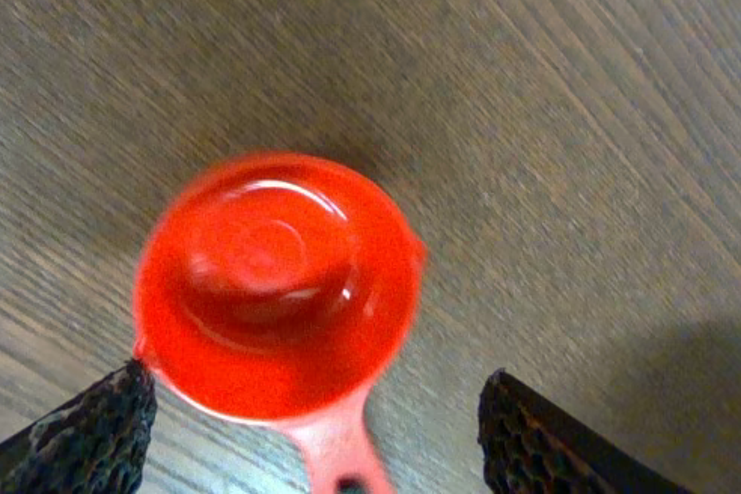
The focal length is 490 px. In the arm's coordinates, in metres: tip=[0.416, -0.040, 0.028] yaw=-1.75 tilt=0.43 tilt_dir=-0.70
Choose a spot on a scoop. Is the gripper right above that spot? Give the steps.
Scoop: pixel (276, 285)
Spot straight below the gripper: (294, 345)
Gap right in the image ≈ -0.005 m
Gap up in the image ≈ 0.015 m
Image right, in the arm's axes = (cos(yaw), sin(yaw)) = (cos(-1.75), sin(-1.75)) = (-0.178, -0.984)
Image up, in the arm's axes = (-sin(yaw), cos(yaw)) = (0.984, -0.178)
Move = gap right × image right + gap up × image up = -0.005 × (-0.178, -0.984) + 0.015 × (0.984, -0.178) = (0.016, 0.002) m
Target = tip + move = (0.416, -0.040) + (0.016, 0.002) = (0.432, -0.038) m
Length of the move = √(0.016² + 0.002²) = 0.016 m
Lined up (within 0.02 m)? 0.016 < 0.02, so yes
